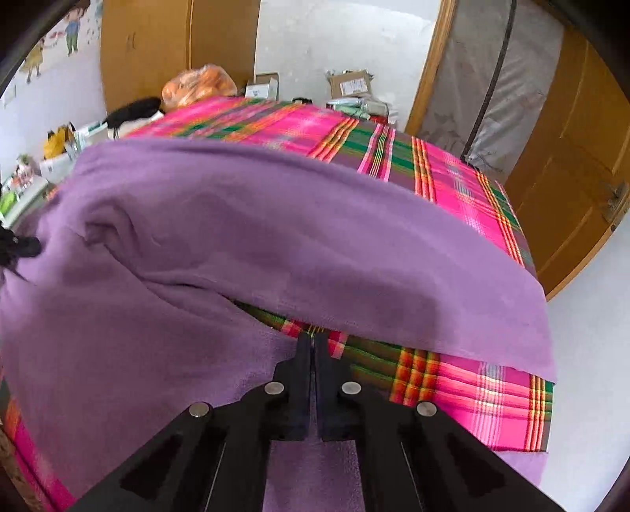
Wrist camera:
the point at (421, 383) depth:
5.1 in
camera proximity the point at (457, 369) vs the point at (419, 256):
the point at (457, 369)
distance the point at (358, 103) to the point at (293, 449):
47.9 in
